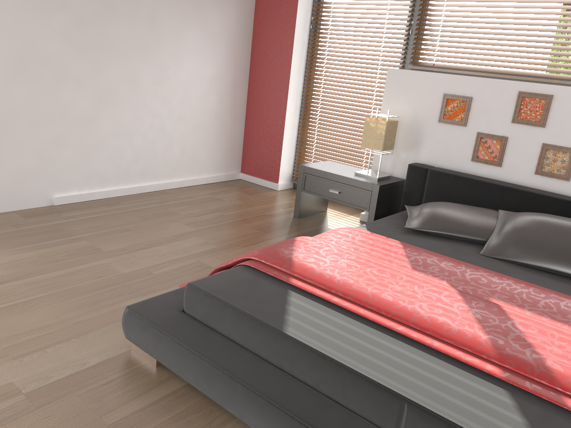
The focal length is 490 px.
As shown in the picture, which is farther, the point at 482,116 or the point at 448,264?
the point at 482,116

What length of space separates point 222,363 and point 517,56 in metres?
2.95

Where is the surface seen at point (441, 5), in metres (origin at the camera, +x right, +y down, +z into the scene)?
(1.15, -1.53, 3.63)

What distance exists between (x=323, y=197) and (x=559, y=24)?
1.91 m

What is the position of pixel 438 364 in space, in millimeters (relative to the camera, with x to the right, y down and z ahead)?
(469, 464, 1520)

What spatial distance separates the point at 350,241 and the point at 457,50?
2009 millimetres

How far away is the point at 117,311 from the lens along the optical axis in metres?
2.22

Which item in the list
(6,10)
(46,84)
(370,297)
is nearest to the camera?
(370,297)

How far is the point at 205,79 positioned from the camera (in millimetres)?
4299

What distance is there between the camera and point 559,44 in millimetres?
3252

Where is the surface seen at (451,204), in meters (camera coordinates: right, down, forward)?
(0.98, -0.06, 2.91)

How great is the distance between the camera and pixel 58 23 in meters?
3.23

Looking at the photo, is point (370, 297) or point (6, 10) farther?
point (6, 10)

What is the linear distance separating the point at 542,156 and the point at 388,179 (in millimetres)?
1002

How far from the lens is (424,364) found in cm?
151

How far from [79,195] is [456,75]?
2.82 metres

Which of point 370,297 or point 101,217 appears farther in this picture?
point 101,217

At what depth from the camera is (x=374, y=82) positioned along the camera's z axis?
13.3ft

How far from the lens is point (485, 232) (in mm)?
2701

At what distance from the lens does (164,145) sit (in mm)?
4148

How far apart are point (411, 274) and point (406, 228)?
832mm

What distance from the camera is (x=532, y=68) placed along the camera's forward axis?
3322 millimetres

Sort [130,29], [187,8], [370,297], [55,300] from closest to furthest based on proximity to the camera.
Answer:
[370,297] → [55,300] → [130,29] → [187,8]
